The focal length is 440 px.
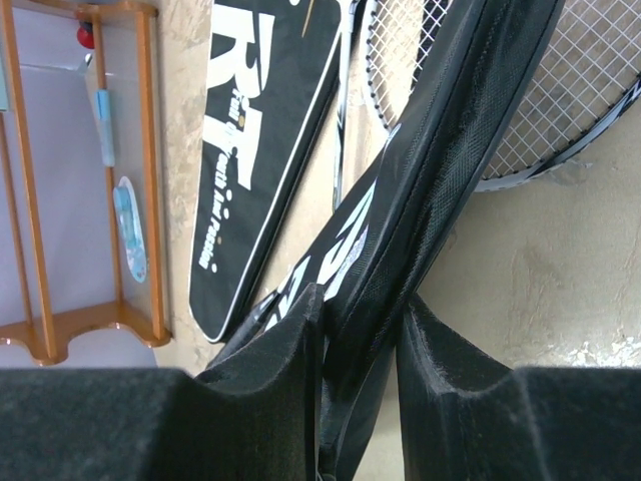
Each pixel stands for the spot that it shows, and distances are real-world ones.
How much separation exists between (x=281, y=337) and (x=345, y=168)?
300 mm

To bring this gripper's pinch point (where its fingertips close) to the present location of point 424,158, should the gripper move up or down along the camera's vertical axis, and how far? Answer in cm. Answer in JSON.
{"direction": "up", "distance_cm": 3.9}

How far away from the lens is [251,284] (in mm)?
505

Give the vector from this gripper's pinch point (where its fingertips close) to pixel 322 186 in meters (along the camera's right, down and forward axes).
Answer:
(-0.012, -0.067, 0.259)

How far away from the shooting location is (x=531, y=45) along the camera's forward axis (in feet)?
0.337

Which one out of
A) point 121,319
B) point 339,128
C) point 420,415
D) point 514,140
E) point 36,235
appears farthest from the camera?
point 121,319

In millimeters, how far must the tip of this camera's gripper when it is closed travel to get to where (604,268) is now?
175

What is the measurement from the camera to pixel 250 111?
1.497 ft

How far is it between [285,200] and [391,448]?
10.05 inches

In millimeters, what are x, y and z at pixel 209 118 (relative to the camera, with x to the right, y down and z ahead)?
(-124, -138, 513)

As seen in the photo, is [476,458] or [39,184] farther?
[39,184]

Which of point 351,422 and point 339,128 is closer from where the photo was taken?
point 351,422

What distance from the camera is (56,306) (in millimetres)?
762

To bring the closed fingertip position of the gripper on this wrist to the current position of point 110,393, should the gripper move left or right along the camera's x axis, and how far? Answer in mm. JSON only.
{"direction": "left", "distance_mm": 31}

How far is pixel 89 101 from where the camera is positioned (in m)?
0.846

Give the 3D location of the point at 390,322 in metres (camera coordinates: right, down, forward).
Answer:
(0.020, 0.024, 0.125)

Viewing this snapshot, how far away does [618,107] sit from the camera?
0.706 feet

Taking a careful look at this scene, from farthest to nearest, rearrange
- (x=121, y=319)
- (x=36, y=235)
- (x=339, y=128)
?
(x=121, y=319) → (x=36, y=235) → (x=339, y=128)

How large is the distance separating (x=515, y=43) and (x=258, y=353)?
9.4 centimetres

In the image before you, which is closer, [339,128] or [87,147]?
[339,128]

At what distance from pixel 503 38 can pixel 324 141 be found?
301 mm

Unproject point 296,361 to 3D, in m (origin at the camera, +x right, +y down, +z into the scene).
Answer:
(-0.004, 0.024, 0.085)

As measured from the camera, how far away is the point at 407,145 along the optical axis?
0.117 meters

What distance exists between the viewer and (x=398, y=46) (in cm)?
32.0

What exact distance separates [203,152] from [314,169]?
0.588 ft

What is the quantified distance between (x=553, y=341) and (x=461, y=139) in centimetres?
21.4

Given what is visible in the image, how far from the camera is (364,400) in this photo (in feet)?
0.444
